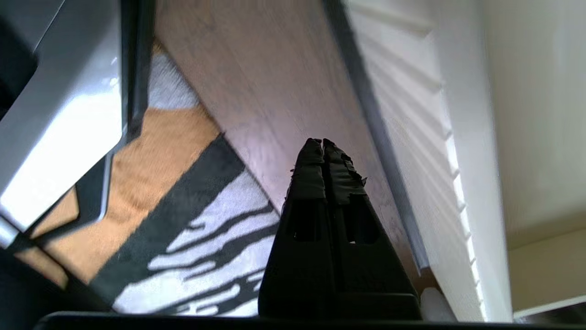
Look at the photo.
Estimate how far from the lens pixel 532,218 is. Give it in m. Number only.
0.297

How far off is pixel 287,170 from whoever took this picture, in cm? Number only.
61.6

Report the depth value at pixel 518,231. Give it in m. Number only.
0.307

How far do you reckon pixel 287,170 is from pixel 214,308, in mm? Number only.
486

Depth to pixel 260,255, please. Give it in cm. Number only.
72.7

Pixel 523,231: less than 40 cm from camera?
yes

